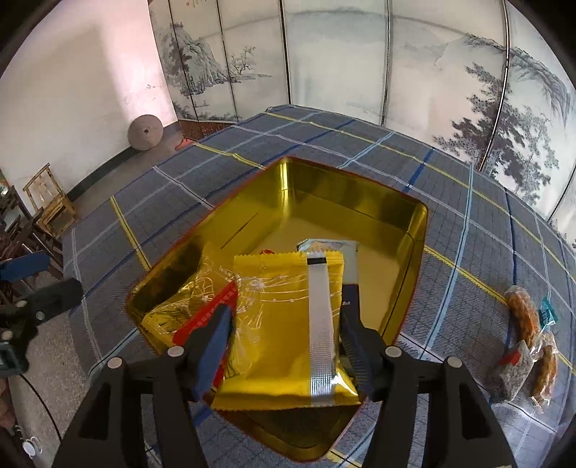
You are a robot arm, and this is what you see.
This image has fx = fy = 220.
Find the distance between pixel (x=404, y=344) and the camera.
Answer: 0.149m
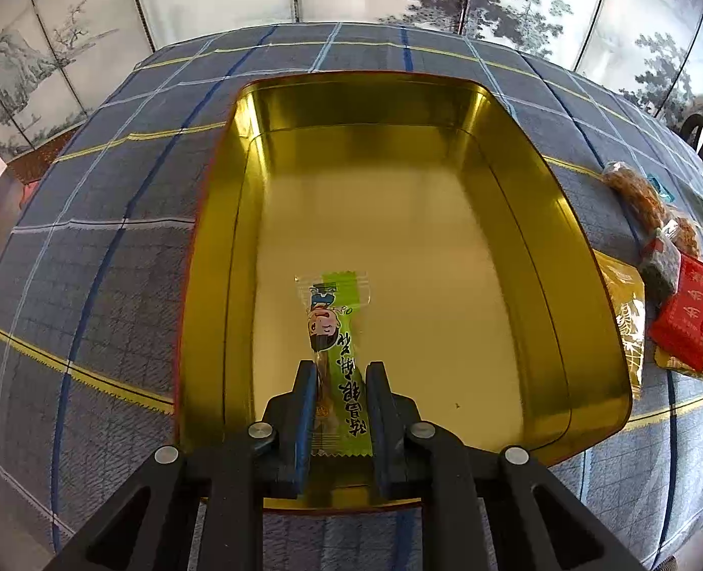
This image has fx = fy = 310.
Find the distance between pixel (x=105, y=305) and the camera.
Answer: 0.148m
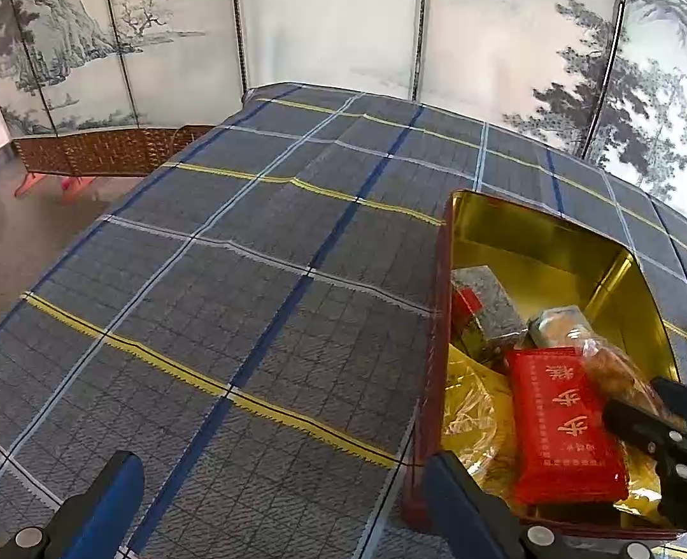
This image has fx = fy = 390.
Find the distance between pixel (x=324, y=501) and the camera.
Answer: 0.166m
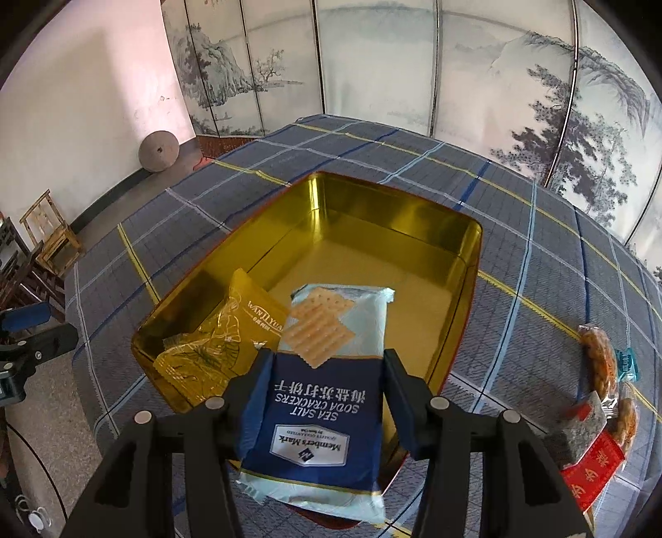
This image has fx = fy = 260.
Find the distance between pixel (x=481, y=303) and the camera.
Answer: 0.189m
